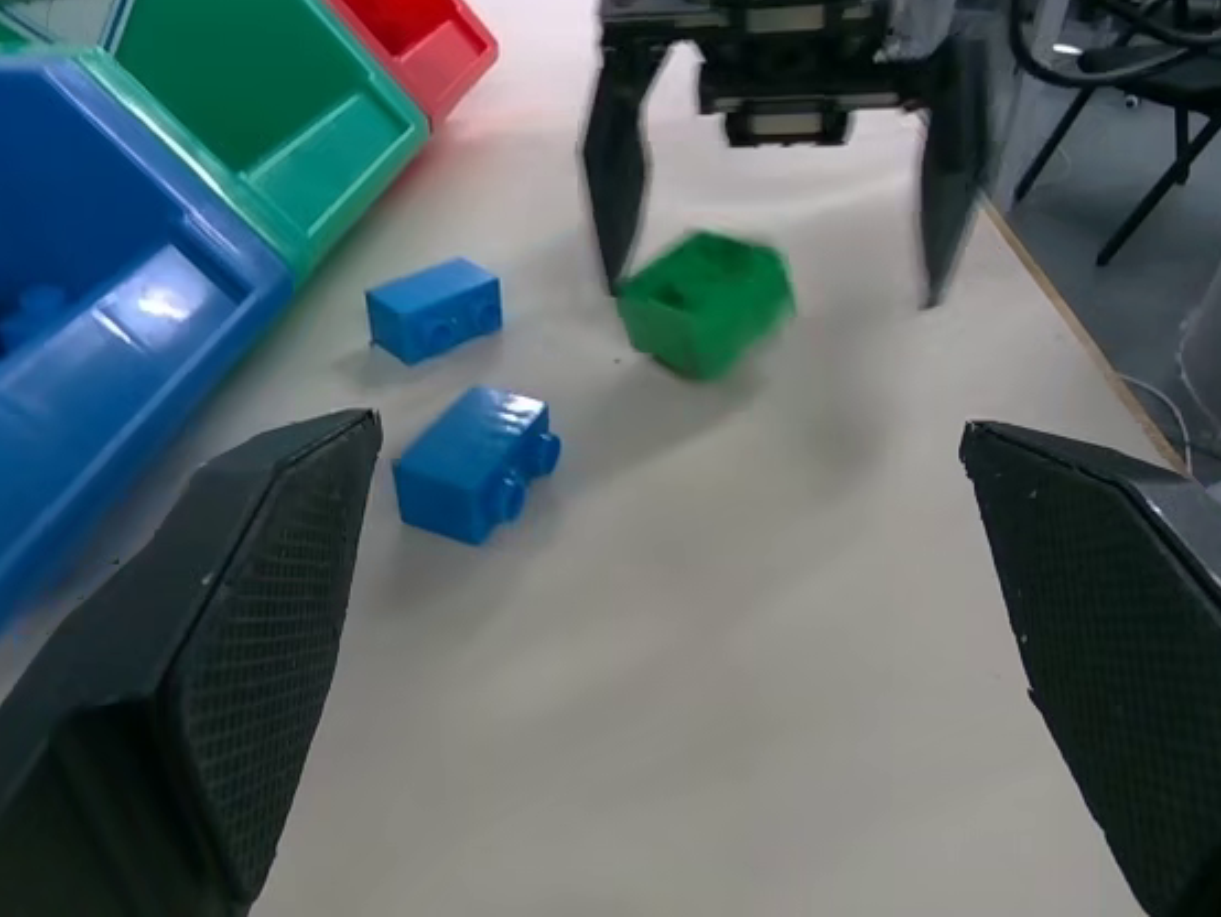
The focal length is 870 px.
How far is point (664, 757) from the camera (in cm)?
13.3
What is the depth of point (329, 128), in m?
0.263
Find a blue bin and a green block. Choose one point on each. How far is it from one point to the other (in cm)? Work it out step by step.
Blue bin: pixel (40, 298), depth ≈ 19.6 cm
Green block: pixel (706, 303), depth ≈ 22.0 cm
Difference in the image plane ≈ 15.4 cm
Depth difference = 22.0 - 19.6 = 2.4 cm
Total distance = sqrt(difference in the image plane^2 + depth difference^2) = sqrt(15.4^2 + 2.4^2) = 15.6 cm
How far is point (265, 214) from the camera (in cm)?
21.3
